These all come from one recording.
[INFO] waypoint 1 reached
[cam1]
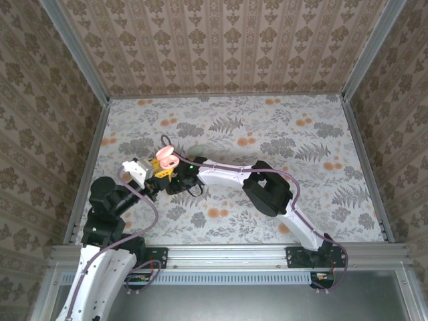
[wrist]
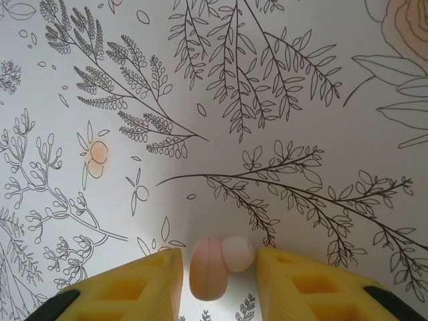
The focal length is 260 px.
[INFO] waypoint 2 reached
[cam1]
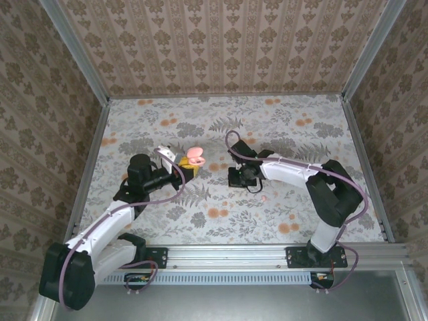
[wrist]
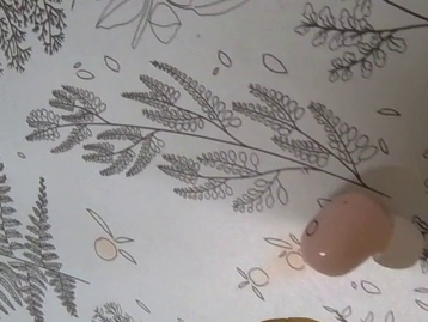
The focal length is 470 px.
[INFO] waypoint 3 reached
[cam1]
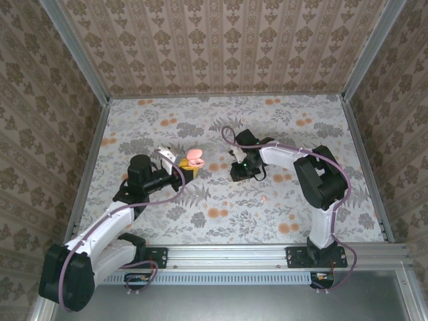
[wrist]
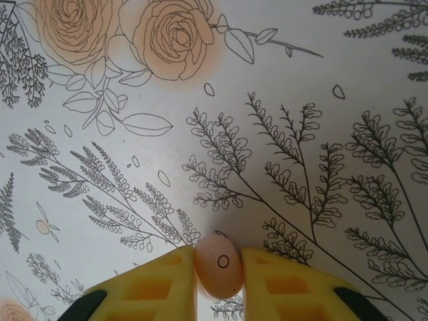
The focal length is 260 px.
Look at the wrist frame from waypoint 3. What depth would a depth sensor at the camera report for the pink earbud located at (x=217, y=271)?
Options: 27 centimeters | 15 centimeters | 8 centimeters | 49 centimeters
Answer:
8 centimeters
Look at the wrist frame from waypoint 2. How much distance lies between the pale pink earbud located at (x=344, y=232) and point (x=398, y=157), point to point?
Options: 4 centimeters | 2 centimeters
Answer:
2 centimeters
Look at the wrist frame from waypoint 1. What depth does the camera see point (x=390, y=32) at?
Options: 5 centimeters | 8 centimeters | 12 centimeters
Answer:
8 centimeters
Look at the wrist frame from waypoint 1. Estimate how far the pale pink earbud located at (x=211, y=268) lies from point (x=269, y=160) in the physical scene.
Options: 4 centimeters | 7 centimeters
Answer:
4 centimeters
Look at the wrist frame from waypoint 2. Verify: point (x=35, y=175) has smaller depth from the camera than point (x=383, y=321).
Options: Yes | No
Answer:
No
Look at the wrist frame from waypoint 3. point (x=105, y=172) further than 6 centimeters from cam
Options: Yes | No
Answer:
Yes
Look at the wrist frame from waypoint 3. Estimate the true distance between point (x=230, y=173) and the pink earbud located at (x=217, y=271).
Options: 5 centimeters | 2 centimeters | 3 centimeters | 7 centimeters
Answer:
3 centimeters
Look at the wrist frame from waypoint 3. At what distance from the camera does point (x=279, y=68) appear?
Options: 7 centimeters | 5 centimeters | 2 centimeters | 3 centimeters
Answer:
7 centimeters
